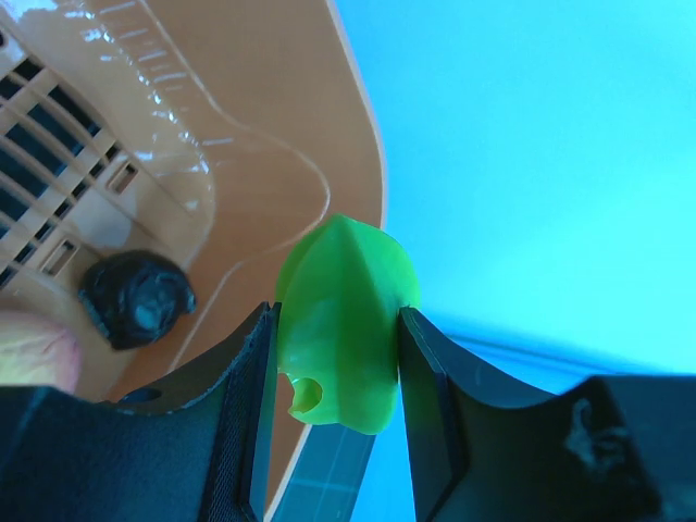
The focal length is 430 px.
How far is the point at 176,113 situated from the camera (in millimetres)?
294

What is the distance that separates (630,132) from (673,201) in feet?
0.30

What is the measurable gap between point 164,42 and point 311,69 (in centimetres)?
9.3

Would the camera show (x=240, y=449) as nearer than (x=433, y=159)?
Yes

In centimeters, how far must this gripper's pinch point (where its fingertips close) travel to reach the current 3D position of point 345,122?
15.0

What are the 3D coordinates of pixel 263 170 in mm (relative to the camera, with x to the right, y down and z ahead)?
(-61, -67, 307)

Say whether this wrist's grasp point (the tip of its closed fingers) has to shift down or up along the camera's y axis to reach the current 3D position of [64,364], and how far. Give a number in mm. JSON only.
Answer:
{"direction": "down", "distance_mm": 34}

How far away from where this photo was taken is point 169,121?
294 mm

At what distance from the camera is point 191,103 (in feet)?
0.93

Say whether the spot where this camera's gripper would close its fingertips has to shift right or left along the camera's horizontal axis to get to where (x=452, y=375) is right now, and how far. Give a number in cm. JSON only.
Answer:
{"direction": "right", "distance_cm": 2.4}

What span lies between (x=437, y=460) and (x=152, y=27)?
0.27 meters

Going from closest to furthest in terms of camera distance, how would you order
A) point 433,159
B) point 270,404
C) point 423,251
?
point 270,404, point 433,159, point 423,251

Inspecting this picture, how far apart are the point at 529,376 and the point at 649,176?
1.666ft

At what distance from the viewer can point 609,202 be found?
398mm

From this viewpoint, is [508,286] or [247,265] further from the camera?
[508,286]

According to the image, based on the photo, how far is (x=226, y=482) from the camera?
0.08m

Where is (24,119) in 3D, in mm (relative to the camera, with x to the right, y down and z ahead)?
(-173, -77, 225)

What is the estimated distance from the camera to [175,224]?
31.2cm

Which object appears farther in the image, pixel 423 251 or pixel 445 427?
pixel 423 251

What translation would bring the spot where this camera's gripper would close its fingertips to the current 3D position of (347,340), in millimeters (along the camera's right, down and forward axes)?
(3, 6, -13)

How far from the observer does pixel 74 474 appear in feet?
0.13

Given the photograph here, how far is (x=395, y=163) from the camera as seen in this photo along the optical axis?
43.9 centimetres

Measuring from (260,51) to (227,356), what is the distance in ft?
0.65

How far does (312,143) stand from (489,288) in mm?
436

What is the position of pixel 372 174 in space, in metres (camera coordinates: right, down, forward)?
(0.015, -0.058, 0.278)

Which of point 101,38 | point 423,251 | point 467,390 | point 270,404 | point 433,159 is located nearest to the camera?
point 467,390

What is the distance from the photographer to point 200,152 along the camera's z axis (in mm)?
317
